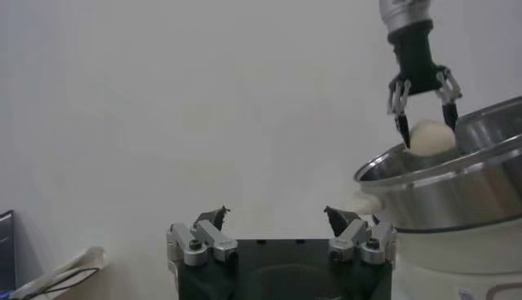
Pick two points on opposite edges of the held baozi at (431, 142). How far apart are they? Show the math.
Physical size ≈ 5.7 cm
Edge pixels: (431, 120), (431, 156)
Size in pixels = 156 - 120 = 36 px
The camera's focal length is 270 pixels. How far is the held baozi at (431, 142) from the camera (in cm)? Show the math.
Distance from the camera = focal length · physical size / size in pixels = 270 · 5.7 / 36 = 42.8 cm
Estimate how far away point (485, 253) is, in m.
0.28
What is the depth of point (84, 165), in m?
0.71
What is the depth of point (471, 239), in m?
0.28
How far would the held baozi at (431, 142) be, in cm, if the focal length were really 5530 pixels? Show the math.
Distance from the camera = focal length · physical size / size in pixels = 5530 · 5.7 / 36 = 875.6 cm
